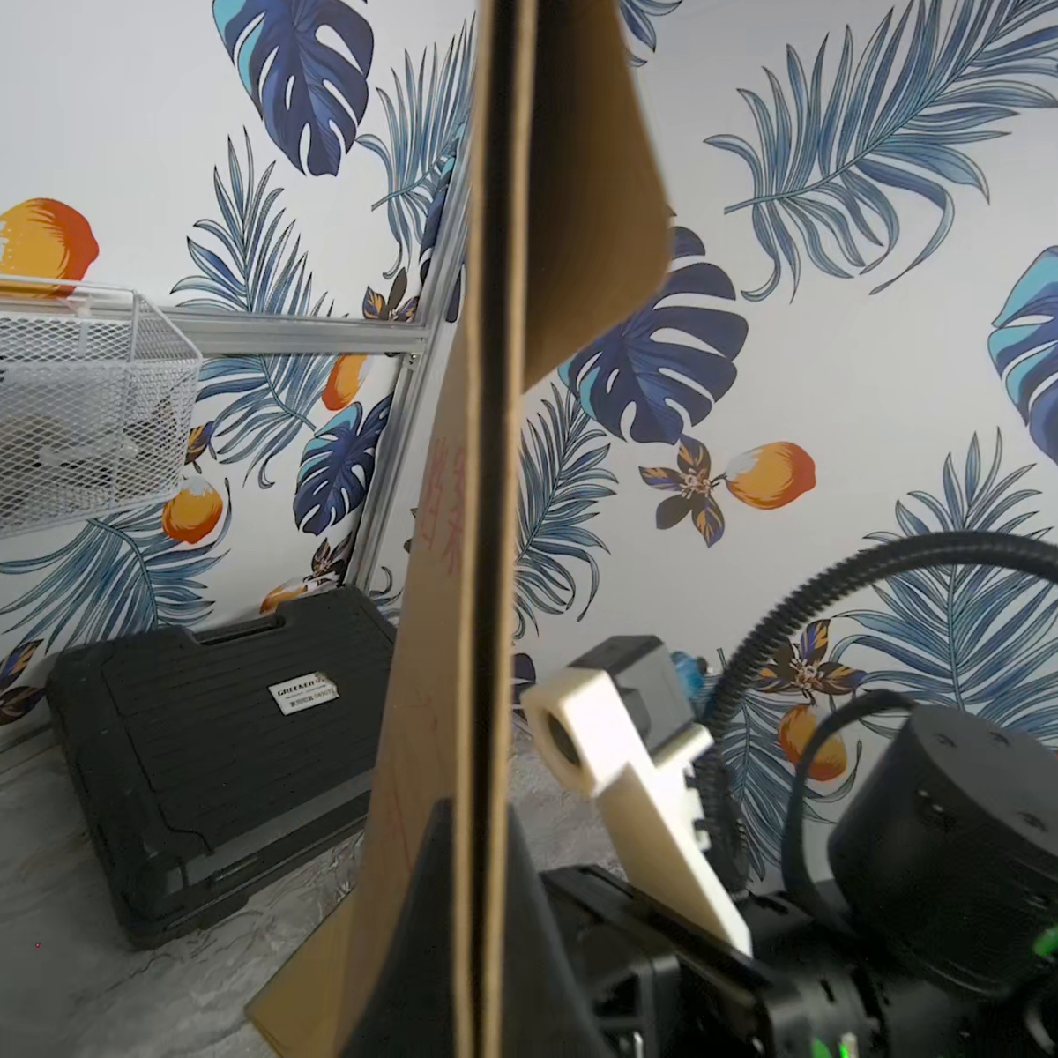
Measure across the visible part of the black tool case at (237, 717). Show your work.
Real size ≈ 25.9 cm
Edge pixels: (209, 631), (287, 871)
Apparent size = √((287 - 209)² + (871 - 631)²) = 252 px
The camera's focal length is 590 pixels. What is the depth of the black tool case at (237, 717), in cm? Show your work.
Distance = focal length · real size / apparent size = 590 · 25.9 / 252 = 60.6 cm
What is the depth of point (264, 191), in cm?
56.0
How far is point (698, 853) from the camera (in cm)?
18.0
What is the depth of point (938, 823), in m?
0.18
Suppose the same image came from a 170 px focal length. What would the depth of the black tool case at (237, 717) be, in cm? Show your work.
Distance = focal length · real size / apparent size = 170 · 25.9 / 252 = 17.5 cm
